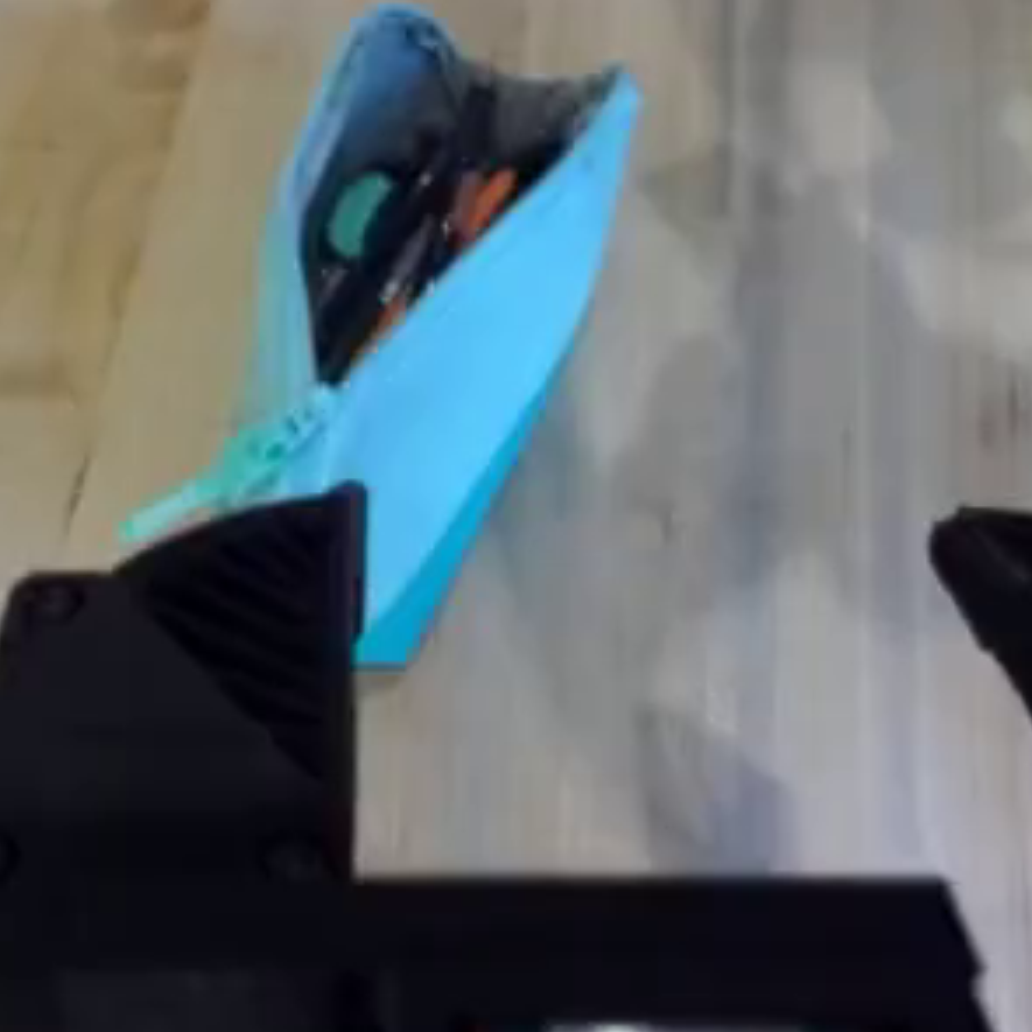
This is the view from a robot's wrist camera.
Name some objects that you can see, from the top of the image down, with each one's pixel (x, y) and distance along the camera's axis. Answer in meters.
1. orange pen: [484, 201], 0.471 m
2. light blue pencil case: [435, 418], 0.395 m

